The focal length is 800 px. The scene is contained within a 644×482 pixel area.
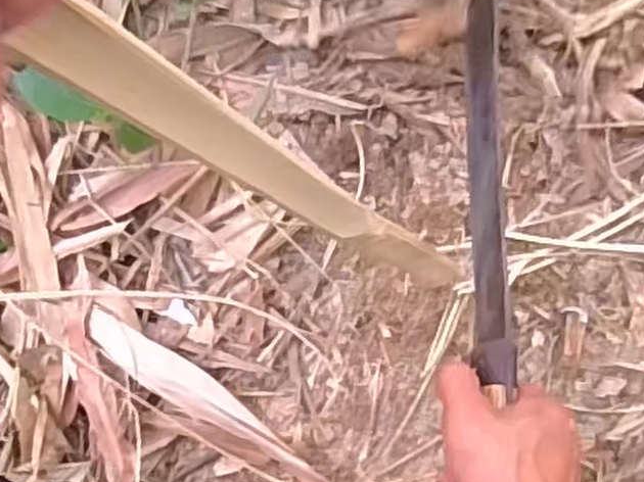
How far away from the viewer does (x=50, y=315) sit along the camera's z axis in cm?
66.9

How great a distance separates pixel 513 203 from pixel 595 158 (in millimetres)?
84

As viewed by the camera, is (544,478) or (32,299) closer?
(544,478)

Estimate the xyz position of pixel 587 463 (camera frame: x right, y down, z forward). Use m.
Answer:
(0.210, 0.176, 0.628)

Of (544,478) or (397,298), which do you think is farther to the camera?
(397,298)

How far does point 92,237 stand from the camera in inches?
26.00

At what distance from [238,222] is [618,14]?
1.147ft

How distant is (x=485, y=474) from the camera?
1.337ft

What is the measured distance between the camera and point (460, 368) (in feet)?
1.523

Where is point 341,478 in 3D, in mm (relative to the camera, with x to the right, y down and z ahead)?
(16, 192, 635)

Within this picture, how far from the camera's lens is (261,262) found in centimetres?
67.1

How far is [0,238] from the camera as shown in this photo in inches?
27.27

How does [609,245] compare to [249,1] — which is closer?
[609,245]

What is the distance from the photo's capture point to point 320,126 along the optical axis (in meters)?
0.710

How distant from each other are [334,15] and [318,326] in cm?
27.0

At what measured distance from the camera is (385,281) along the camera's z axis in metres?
0.676

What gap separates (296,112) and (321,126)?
2.4 centimetres

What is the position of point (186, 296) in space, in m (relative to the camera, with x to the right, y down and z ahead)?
(-0.115, 0.048, 0.677)

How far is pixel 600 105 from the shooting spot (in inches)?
27.08

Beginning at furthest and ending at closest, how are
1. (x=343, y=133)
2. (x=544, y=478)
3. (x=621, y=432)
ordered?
(x=343, y=133), (x=621, y=432), (x=544, y=478)

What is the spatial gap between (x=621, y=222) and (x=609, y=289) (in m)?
0.057

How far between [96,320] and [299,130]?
0.235m

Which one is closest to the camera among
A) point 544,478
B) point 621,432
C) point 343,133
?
point 544,478
